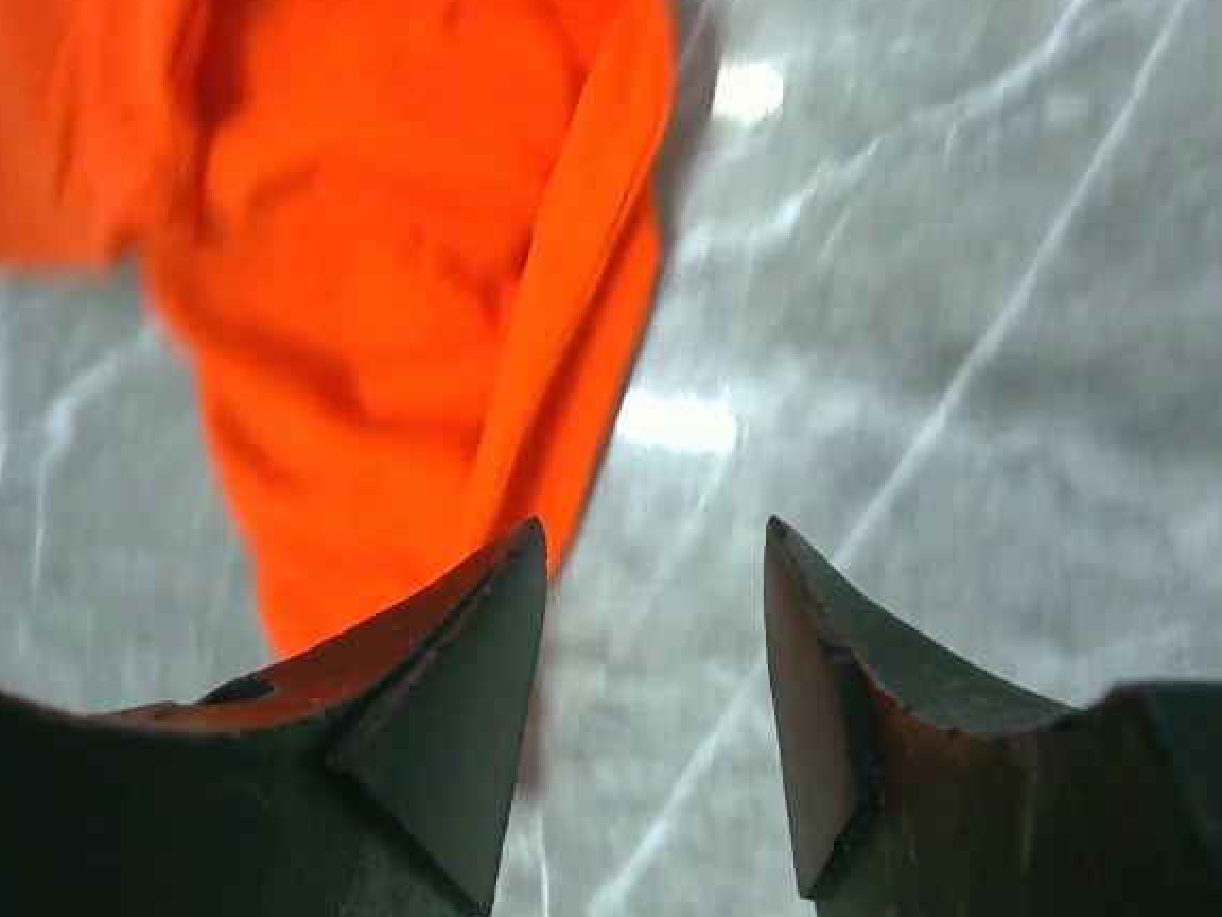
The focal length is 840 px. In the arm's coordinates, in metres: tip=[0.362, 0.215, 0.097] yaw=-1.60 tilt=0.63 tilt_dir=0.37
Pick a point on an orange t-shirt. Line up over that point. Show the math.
Orange t-shirt: pixel (363, 147)
Where the gripper would land: (750, 418)
Gap right in the picture: about -0.097 m
Gap up in the picture: about 0.070 m
Picture right, in the arm's axes = (cos(yaw), sin(yaw)) = (cos(-1.60), sin(-1.60)) = (-0.029, -1.000)
Picture up, in the arm's axes = (-sin(yaw), cos(yaw)) = (1.000, -0.029)
Move = gap right * picture right + gap up * picture up = -0.097 * (-0.029, -1.000) + 0.070 * (1.000, -0.029) = (0.073, 0.095) m
New position = tip + move = (0.362, 0.215) + (0.073, 0.095) = (0.435, 0.310) m
Distance to move = sqrt(0.073^2 + 0.095^2) = 0.120 m
Lined up already (within 0.02 m)? 0.120 >= 0.02, so no
